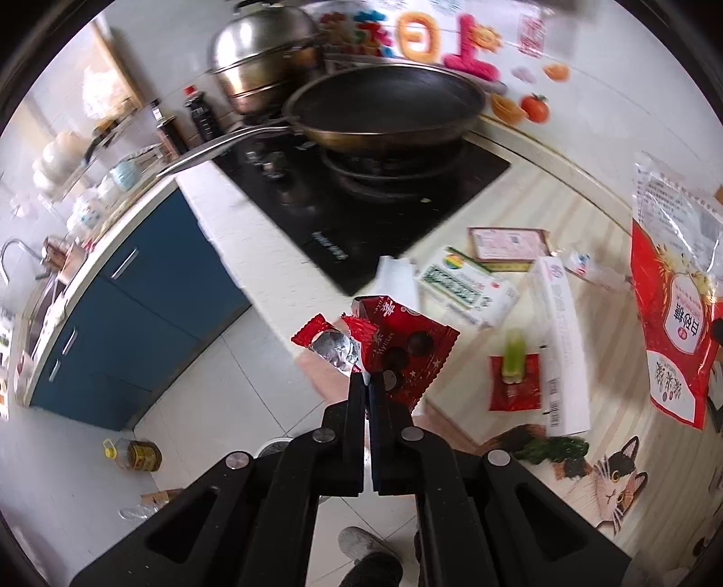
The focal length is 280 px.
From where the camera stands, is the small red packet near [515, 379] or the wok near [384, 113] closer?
It's the small red packet.
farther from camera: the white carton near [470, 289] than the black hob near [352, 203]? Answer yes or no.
no
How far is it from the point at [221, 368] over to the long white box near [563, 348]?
About 1.316 m.
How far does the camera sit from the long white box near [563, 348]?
Looks like 0.247 m.
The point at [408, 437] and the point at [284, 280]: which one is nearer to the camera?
It looks like the point at [408, 437] is nearer.
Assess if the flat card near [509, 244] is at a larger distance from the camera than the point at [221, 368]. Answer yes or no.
no
